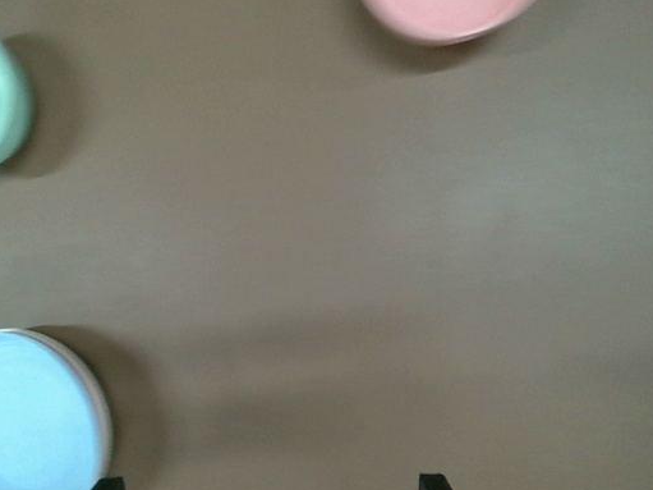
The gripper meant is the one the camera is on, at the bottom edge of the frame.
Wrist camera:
- tcp to the blue plate at <13, 431> along the approach axis, how far
Round it. Don't use digits.
- thirty centimetres
- how much left or right till im lined up with the blue plate at <13, 431>
Round it. Don't use digits.
- twenty-seven centimetres left
